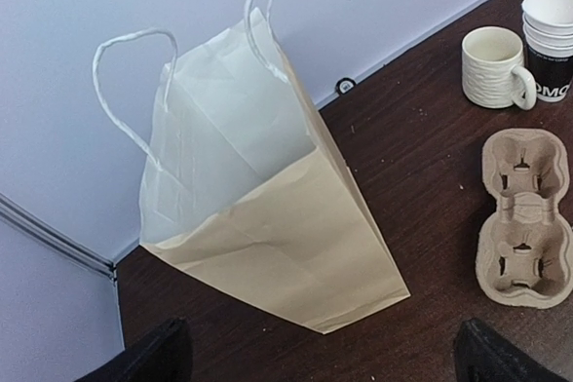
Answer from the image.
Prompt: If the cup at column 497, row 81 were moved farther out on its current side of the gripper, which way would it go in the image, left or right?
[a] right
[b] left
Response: a

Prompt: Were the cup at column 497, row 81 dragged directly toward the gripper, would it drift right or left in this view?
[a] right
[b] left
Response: b

